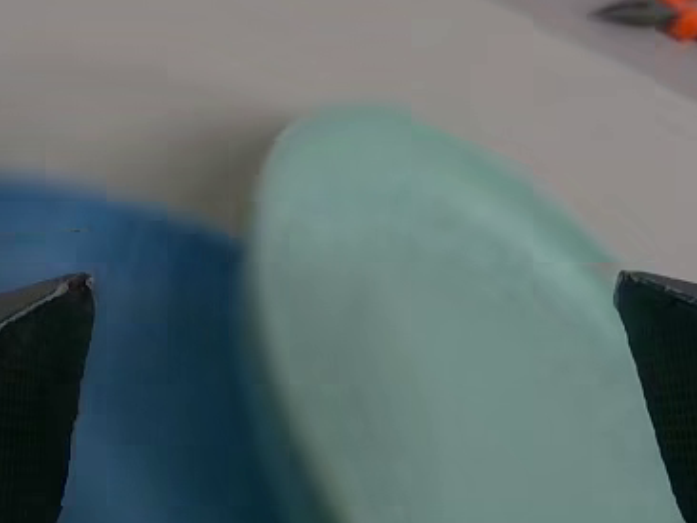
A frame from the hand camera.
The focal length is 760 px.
Which has the lower depth value, the spot at pixel (494,225) or the spot at pixel (659,320)?
Answer: spot at pixel (659,320)
Which has the larger distance to the camera, the spot at pixel (67,303) or the spot at pixel (410,341)?
Answer: spot at pixel (410,341)
Which has the larger distance to the camera, the spot at pixel (330,284) or the spot at pixel (46,394)?
Answer: spot at pixel (330,284)
Between the spot at pixel (410,341) and the spot at pixel (395,381), what's the distance in centimetres? Number only.
Answer: 1.7
How far away does the spot at pixel (395,381) sit from the point where this was shot in centimetres? Number only.
Answer: 19.2
